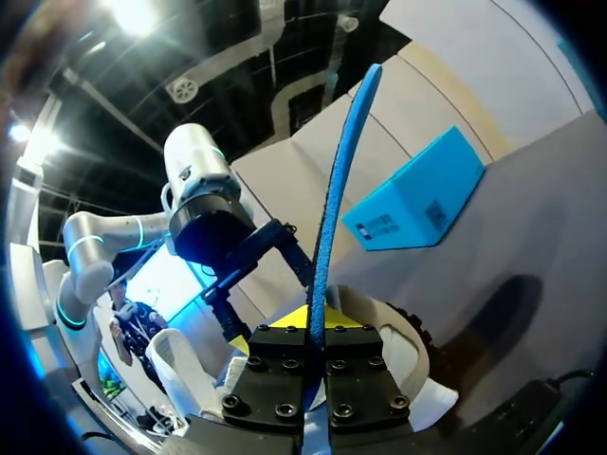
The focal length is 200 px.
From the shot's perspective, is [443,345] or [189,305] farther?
[189,305]

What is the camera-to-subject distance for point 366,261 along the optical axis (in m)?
0.561

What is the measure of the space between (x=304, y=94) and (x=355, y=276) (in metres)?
5.445

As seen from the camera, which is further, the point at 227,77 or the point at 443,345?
the point at 227,77

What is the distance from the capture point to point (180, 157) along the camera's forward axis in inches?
8.88

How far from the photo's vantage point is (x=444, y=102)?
1.422 m

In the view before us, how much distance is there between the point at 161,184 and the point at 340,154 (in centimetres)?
540.9

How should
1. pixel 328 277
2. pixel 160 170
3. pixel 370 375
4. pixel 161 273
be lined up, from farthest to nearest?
1. pixel 160 170
2. pixel 161 273
3. pixel 328 277
4. pixel 370 375

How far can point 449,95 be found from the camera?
1.371 metres

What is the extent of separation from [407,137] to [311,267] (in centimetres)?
201.5

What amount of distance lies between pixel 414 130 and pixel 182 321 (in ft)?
9.986

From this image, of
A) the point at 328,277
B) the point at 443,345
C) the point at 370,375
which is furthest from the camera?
the point at 328,277

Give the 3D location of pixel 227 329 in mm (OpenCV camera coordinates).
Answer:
(-95, 102, 179)

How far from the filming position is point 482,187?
315mm

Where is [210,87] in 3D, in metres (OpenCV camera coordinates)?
(-2.147, -2.935, 2.791)

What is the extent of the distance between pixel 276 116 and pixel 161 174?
3330 millimetres

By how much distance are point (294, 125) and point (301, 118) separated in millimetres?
284

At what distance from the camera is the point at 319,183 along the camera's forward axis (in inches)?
74.12

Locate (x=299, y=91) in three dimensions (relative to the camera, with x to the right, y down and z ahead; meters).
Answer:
(-0.451, -3.665, 4.205)

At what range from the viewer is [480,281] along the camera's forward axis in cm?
15.9

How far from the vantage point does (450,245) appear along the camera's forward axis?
10.78 inches

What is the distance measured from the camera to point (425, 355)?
0.094 metres

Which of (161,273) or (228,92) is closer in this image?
(161,273)
